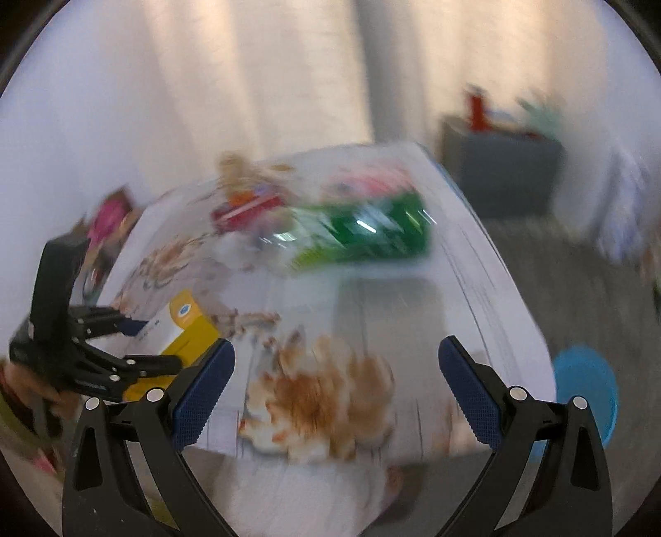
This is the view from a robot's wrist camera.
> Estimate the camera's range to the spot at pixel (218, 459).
About 14.8 cm.
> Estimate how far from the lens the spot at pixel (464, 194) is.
Close to 90.4 cm.
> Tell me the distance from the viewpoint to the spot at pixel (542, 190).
I'd estimate 81.5 cm.
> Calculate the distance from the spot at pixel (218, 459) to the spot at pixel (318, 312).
Around 17.0 cm.
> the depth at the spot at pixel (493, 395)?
6.3 cm or so.
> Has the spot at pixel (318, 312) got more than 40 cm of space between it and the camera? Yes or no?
No
